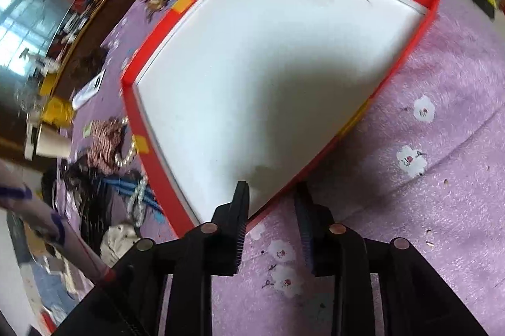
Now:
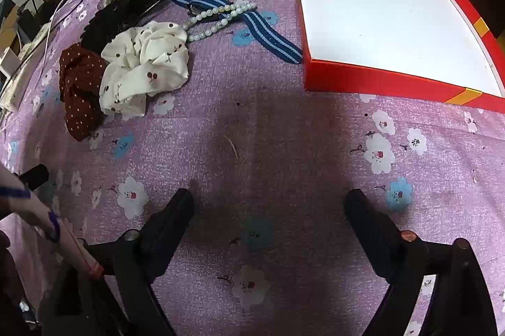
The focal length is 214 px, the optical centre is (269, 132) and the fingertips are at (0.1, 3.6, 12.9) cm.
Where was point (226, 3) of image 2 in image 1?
[135, 184]
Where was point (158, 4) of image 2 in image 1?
[106, 193]
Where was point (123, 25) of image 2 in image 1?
[100, 226]
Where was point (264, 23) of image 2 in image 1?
[155, 202]
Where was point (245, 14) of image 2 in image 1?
[145, 197]
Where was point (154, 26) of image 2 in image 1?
[113, 235]
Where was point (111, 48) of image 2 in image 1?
[105, 258]
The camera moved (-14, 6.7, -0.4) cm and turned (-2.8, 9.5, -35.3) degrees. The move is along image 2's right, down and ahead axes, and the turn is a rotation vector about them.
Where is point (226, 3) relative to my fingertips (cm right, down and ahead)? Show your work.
In image 1: (135, 184)
Lens distortion: too large to triangulate
Depth ≈ 17.3 cm
Right of the camera ≈ -4.1 cm
Down from the camera ≈ -12.2 cm
From the fingertips = (right, down, depth) − fingertips = (-4.1, -12.2, 17.3) − (0.1, 3.6, 12.9) = (-4.2, -15.8, 4.4) cm
Would the fingertips close on that exact spot? no
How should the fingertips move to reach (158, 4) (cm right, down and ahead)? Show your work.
In image 1: (106, 193)
Lens distortion: too large to triangulate
Depth ≈ 20.0 cm
Right of the camera ≈ -13.4 cm
Down from the camera ≈ -15.6 cm
From the fingertips = (right, down, depth) − fingertips = (-13.4, -15.6, 20.0) − (0.1, 3.6, 12.9) = (-13.5, -19.2, 7.1) cm
Would the fingertips close on that exact spot? no
